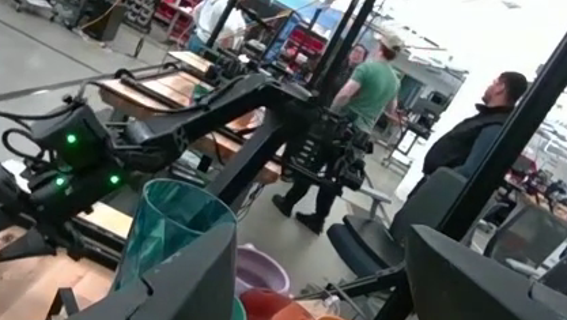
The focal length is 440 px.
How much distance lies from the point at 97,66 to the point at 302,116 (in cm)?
463.8

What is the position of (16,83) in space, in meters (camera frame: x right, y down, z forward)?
(-2.051, -0.585, 3.402)

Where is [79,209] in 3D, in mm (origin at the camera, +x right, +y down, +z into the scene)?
(-262, 63, 566)

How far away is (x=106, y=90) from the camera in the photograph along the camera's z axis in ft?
5.56

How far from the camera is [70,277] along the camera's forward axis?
679 mm

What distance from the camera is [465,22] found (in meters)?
4.82

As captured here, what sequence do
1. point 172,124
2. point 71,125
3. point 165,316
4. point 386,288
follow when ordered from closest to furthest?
point 165,316 < point 71,125 < point 172,124 < point 386,288

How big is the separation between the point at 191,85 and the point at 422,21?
363.8 centimetres

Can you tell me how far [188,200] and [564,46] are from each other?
0.57 m

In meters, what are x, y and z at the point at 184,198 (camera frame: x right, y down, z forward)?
(-0.095, 0.037, 0.425)

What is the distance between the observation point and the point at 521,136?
0.65 meters

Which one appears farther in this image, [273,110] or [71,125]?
[273,110]

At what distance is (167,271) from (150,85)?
199.2cm

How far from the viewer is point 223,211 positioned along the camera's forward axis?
1.391 feet

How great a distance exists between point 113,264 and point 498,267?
758 millimetres

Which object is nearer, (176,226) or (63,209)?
(176,226)

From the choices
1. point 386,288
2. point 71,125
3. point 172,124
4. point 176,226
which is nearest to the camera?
point 176,226

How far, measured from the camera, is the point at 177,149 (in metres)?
0.61

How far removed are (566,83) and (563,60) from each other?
0.03m

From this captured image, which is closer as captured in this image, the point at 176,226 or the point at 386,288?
the point at 176,226

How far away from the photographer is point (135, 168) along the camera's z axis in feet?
1.91

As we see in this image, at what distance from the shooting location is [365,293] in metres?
0.73

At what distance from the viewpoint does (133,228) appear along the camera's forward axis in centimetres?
38.7
